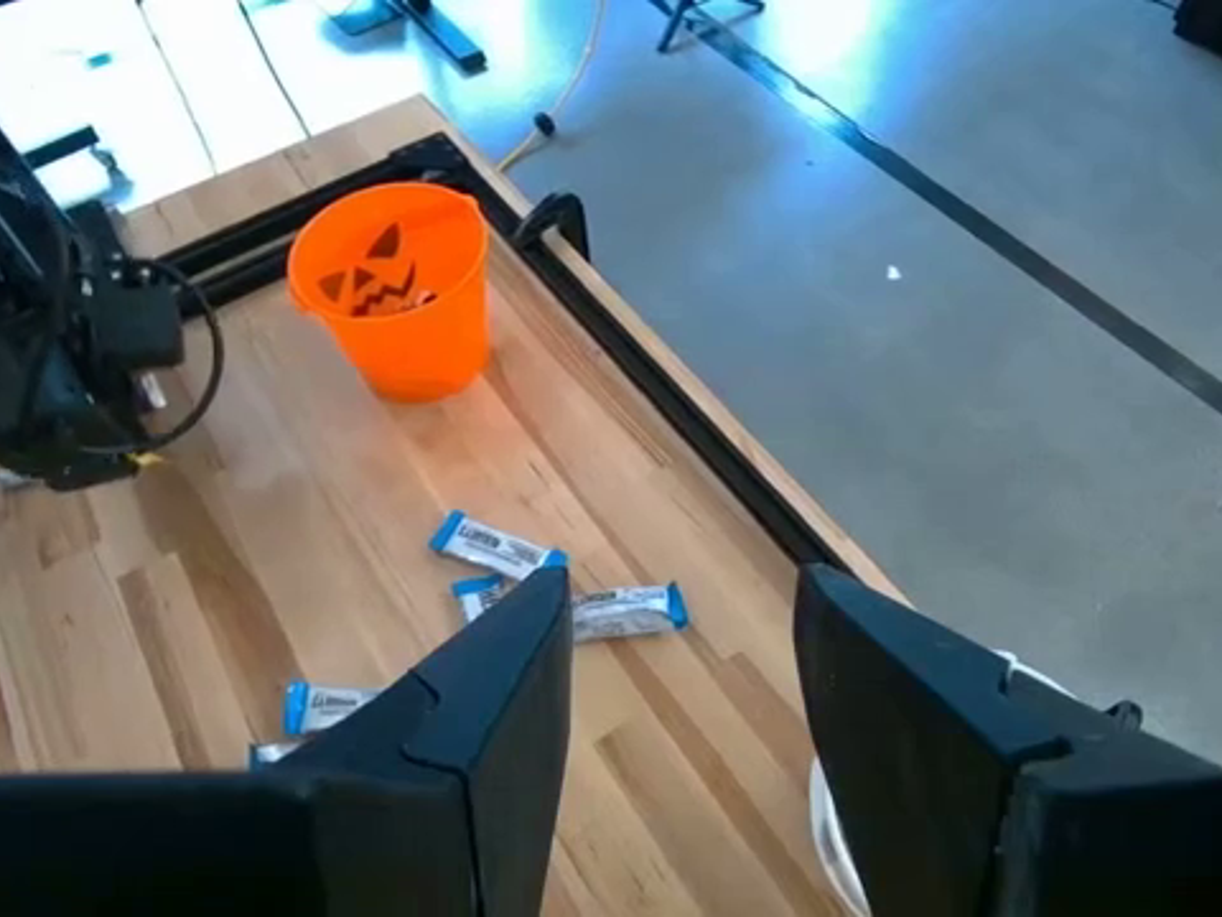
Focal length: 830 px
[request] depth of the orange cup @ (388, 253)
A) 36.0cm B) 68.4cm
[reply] B)
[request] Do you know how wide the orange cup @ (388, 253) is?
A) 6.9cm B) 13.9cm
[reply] B)
